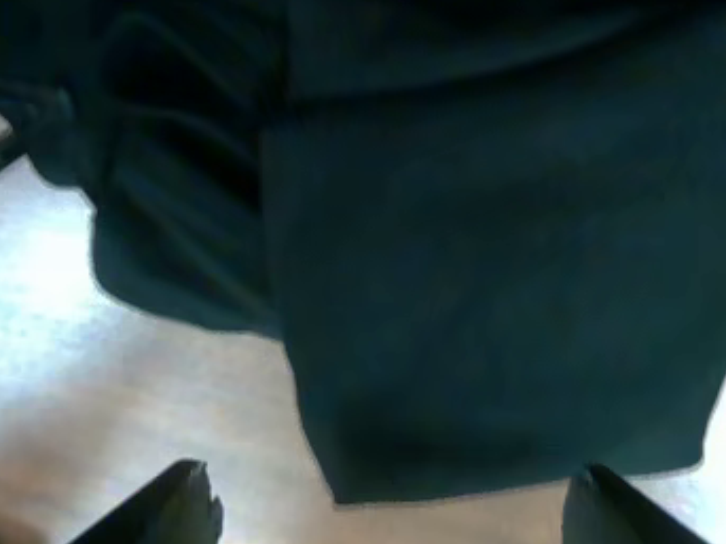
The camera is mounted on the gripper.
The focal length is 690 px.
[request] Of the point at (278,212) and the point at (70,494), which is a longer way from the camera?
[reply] the point at (70,494)
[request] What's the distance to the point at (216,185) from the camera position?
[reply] 25.1 centimetres
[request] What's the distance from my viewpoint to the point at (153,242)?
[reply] 27.1 centimetres
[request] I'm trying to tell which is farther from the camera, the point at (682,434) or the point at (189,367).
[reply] the point at (189,367)
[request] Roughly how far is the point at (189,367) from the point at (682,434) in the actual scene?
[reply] 22.1 centimetres
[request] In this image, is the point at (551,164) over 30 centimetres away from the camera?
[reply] no
